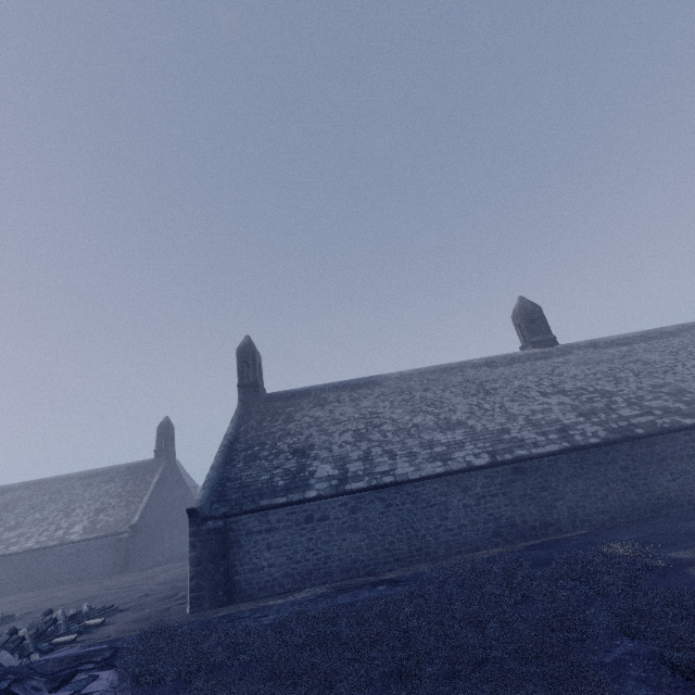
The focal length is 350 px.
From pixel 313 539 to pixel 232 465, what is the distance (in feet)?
16.5

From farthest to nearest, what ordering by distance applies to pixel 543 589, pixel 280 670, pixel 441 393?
pixel 441 393, pixel 543 589, pixel 280 670

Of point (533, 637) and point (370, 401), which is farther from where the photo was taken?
point (370, 401)

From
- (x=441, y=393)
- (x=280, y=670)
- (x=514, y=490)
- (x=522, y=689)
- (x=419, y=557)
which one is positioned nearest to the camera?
(x=522, y=689)

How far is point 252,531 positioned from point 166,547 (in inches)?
1004

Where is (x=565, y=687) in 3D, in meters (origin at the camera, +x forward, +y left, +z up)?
(3.97, -2.49, -3.89)

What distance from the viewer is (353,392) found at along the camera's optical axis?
2033 centimetres

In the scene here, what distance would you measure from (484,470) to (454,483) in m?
1.35

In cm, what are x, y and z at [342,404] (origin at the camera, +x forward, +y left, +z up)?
(1911, 27, -314)

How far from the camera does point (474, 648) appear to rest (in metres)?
5.30

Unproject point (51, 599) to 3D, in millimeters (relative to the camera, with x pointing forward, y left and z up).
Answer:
(20156, 17164, -14645)

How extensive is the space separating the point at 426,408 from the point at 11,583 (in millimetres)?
33519

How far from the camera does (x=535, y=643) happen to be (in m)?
4.96

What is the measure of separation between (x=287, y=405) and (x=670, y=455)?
17405 mm

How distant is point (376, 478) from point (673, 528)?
31.5 feet

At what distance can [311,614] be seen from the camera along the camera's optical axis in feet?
27.1

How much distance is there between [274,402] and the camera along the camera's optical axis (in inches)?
800

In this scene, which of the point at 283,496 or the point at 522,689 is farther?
the point at 283,496

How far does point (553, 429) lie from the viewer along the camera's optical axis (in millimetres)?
15016

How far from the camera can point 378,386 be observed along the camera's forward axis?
68.1 feet

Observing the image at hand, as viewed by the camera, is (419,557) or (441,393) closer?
(419,557)

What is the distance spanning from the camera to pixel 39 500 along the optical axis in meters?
31.8

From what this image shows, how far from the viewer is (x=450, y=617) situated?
6.56 metres
